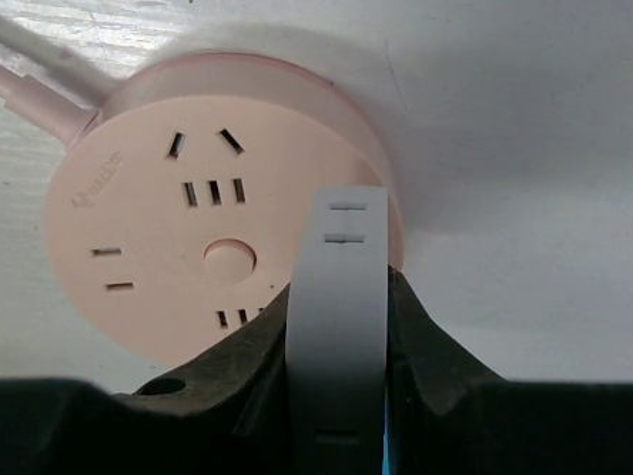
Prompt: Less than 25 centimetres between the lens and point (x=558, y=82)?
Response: yep

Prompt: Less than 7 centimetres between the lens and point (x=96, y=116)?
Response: nope

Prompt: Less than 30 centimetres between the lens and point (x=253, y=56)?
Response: yep

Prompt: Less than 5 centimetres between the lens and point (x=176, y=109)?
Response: nope

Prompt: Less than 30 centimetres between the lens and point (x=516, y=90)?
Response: yep

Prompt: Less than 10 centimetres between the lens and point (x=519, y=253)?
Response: nope

